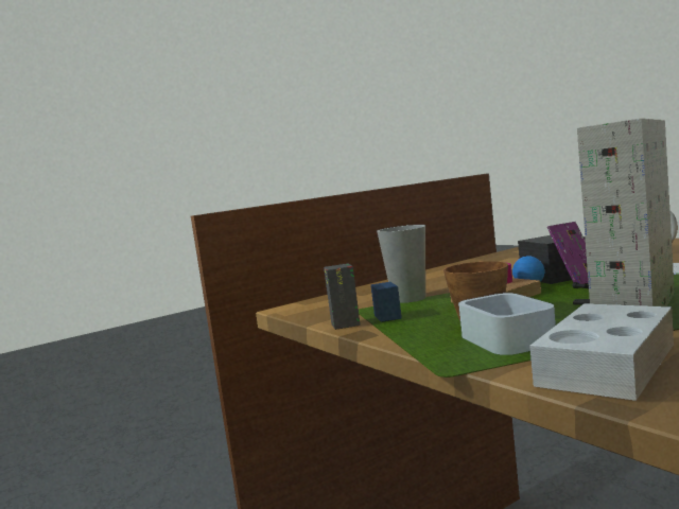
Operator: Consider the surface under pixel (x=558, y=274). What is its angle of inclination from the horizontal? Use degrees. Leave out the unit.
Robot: 90
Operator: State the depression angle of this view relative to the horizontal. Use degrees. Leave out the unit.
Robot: 7
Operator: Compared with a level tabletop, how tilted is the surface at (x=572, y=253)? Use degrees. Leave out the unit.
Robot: 57
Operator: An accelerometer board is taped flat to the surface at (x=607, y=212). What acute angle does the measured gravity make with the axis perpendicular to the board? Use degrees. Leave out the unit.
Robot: 90
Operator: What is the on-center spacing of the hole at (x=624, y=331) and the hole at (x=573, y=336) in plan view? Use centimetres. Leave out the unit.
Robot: 4.3
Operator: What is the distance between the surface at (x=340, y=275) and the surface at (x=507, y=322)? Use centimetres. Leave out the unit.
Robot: 25.8
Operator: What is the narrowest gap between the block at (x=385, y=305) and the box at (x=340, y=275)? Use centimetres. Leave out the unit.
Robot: 2.7
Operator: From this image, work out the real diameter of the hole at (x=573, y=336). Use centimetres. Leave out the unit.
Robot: 4.1
